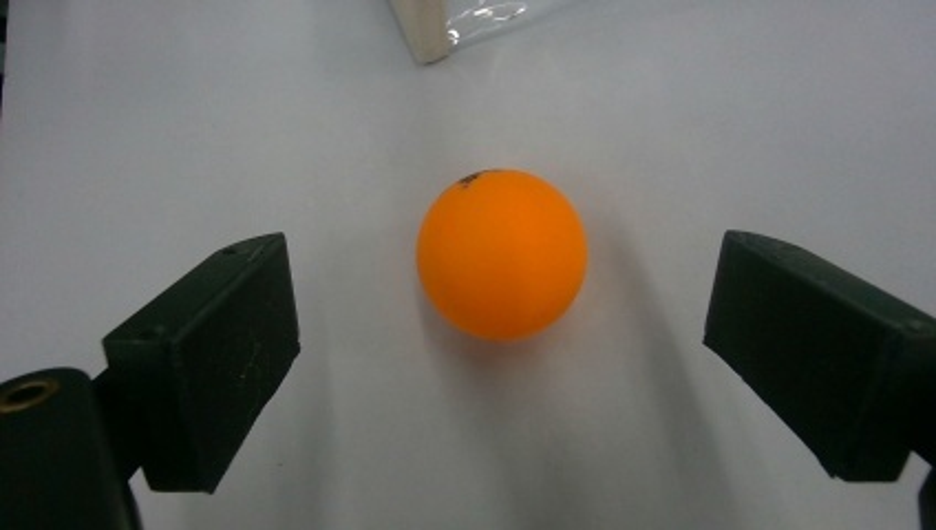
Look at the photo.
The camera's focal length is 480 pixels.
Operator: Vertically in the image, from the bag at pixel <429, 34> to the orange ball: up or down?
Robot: Down
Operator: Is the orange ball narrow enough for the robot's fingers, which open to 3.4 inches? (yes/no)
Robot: Yes
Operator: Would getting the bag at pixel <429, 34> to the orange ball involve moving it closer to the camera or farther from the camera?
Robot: Closer
